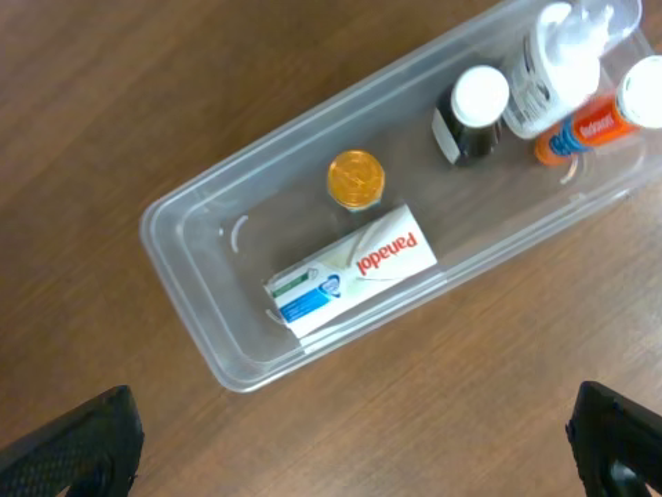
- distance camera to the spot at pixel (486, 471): 14.1 inches
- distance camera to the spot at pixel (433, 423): 14.3 inches
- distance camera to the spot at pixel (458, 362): 14.1 inches
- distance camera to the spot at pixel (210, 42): 14.9 inches
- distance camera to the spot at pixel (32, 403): 16.0 inches
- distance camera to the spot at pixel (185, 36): 15.1 inches
